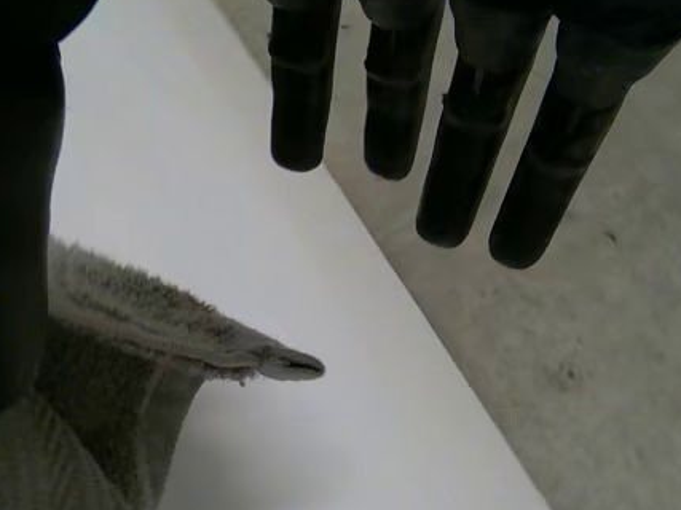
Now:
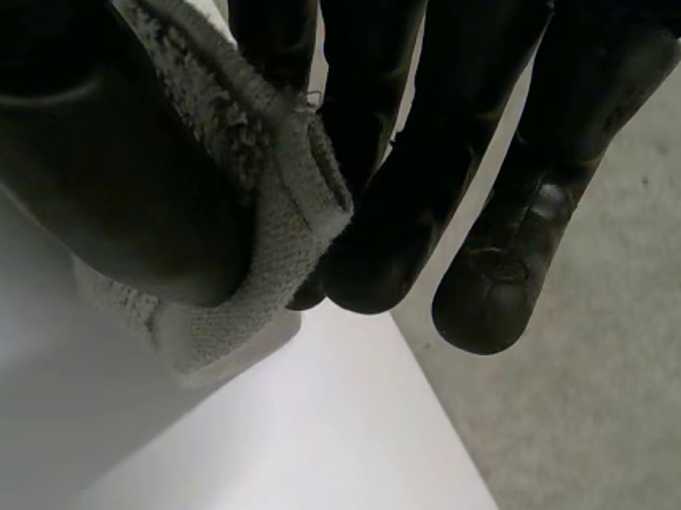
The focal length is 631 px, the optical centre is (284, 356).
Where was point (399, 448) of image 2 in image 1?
out of view
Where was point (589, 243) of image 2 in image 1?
out of view
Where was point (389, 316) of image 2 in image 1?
out of view
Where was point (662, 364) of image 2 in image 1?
out of view
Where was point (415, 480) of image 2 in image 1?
out of view
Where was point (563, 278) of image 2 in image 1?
out of view
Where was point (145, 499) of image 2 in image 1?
out of view
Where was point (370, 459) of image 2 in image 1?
out of view
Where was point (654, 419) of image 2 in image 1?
out of view
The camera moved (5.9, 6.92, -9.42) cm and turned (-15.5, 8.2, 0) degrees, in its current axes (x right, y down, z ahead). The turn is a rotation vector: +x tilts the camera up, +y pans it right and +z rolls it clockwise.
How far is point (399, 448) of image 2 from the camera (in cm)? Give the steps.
Same point in image 1: out of view, so can't triangulate
Depth ≈ 53.5 cm
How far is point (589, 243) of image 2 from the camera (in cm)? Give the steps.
Same point in image 1: out of view, so can't triangulate
Depth ≈ 57.4 cm
